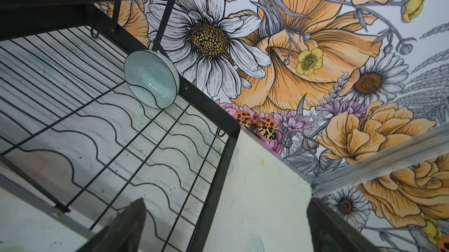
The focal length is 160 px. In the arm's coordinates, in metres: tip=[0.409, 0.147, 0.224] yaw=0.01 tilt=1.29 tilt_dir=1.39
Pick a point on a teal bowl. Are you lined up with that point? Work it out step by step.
Teal bowl: pixel (151, 73)
Going straight down, the gripper lands at: (142, 250)
Error right in the image ≈ -0.081 m, after correcting for the viewing angle (in raw pixels, the point is right of the landing spot)
Error up in the image ≈ 0.266 m
Image right, in the arm's axes = (cos(yaw), sin(yaw)) = (cos(0.01), sin(0.01)) = (1.000, 0.010)
Image up, in the arm's axes = (-sin(yaw), cos(yaw)) = (-0.010, 1.000)
Move = error right · image right + error up · image up = -0.081 · (1.000, 0.010) + 0.266 · (-0.010, 1.000) = (-0.084, 0.265) m
Target = tip + move = (0.409, 0.147) + (-0.084, 0.265) = (0.325, 0.412) m
Length of the move = √((-0.084)² + 0.265²) = 0.278 m
Lined up (within 0.02 m)? 0.278 ≥ 0.02, so no
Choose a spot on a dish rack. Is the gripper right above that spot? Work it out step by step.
Dish rack: pixel (93, 151)
Going straight down, the gripper lands at: (142, 250)
Error right in the image ≈ -0.106 m
Error up in the image ≈ 0.106 m
Image right, in the arm's axes = (cos(yaw), sin(yaw)) = (cos(0.01), sin(0.01)) = (1.000, 0.010)
Image up, in the arm's axes = (-sin(yaw), cos(yaw)) = (-0.010, 1.000)
Move = error right · image right + error up · image up = -0.106 · (1.000, 0.010) + 0.106 · (-0.010, 1.000) = (-0.107, 0.105) m
Target = tip + move = (0.409, 0.147) + (-0.107, 0.105) = (0.302, 0.252) m
Length of the move = √((-0.107)² + 0.105²) = 0.150 m
Lined up (within 0.02 m)? 0.150 ≥ 0.02, so no
